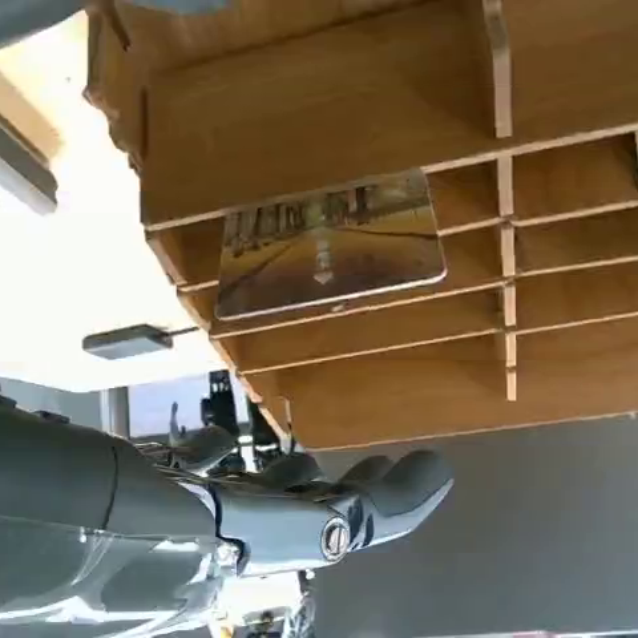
<question>Using a camera-centered coordinate system with x right, y down, z forward, where is the picture card, in centimeters?</question>
<answer>0.8, -2.0, 14.0</answer>
